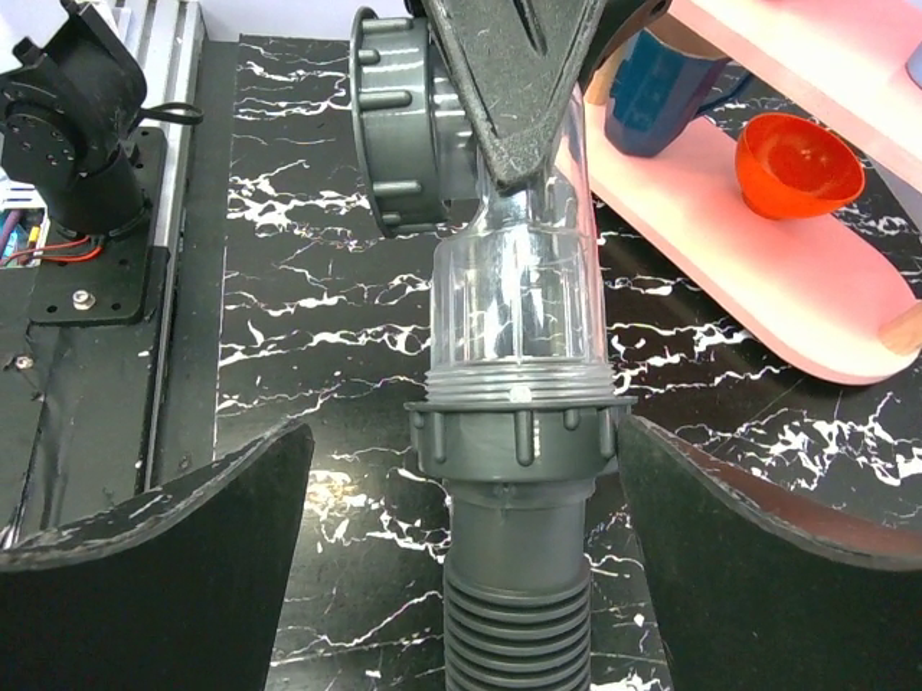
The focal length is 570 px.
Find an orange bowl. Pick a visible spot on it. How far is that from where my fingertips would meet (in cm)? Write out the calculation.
Where the fingertips would meet: pixel (460, 425), depth ≈ 14.9 cm
Orange bowl: pixel (795, 164), depth ≈ 51.6 cm
Forward = object depth − fingertip depth = 51.6 − 14.9 = 36.7 cm
Right of the fingertips ≈ 30.6 cm
Down from the fingertips ≈ -19.2 cm
Distance = √(forward² + right² + down²) = √(36.7² + 30.6² + (-19.2)²) = 51.5 cm
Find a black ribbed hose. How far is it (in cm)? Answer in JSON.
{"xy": [519, 621], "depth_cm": 15.1}
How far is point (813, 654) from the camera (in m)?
0.07
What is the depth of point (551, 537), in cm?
15.5
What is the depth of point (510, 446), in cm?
14.5
